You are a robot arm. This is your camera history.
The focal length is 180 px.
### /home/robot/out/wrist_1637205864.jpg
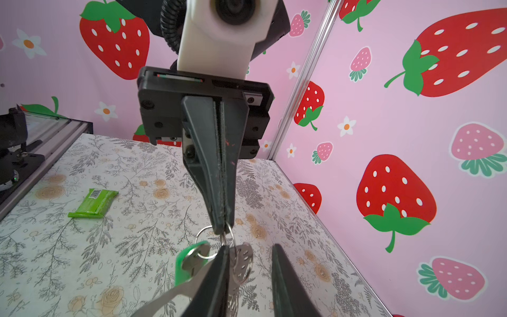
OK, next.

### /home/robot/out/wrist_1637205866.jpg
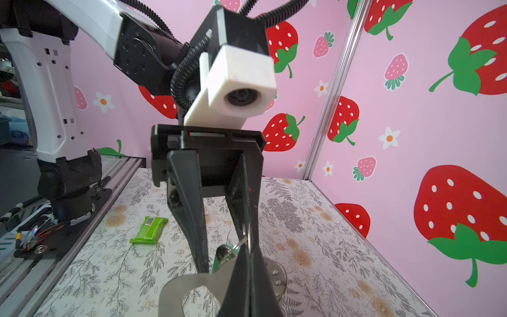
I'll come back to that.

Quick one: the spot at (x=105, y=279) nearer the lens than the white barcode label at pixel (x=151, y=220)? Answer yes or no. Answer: Yes
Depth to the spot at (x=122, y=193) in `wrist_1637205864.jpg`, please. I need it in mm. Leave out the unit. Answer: 416
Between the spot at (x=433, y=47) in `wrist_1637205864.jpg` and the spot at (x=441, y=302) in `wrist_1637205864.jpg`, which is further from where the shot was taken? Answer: spot at (x=433, y=47) in `wrist_1637205864.jpg`
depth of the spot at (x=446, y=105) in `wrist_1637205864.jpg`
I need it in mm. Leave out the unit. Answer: 386
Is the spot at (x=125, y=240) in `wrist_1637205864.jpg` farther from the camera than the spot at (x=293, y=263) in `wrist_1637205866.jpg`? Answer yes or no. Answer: No
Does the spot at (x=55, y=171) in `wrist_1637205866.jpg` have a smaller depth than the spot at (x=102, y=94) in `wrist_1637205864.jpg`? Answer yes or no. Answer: Yes
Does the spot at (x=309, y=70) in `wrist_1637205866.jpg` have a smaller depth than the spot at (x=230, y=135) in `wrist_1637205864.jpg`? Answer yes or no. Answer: No
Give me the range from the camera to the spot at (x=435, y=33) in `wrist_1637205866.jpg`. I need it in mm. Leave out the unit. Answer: 458
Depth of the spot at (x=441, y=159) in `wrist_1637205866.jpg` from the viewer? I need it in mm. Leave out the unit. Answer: 420
